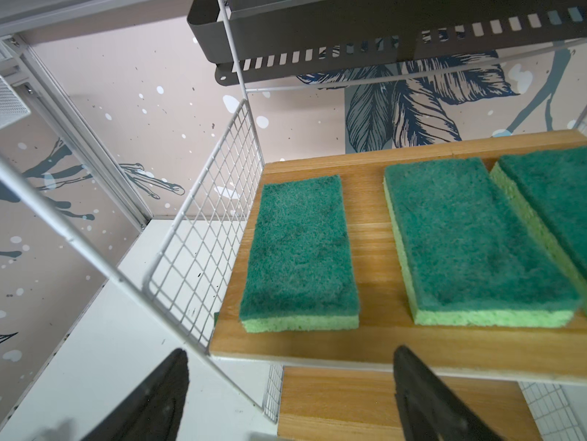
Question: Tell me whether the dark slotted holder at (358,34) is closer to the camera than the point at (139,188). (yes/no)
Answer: Yes

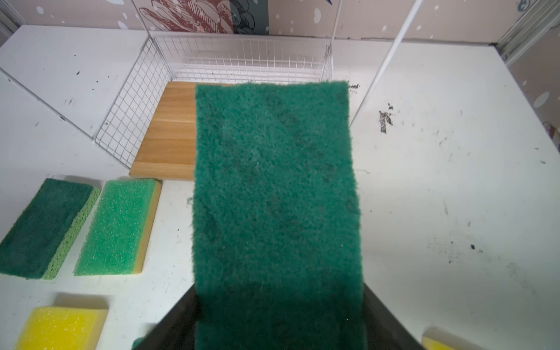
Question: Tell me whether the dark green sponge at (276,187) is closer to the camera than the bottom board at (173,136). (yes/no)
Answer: Yes

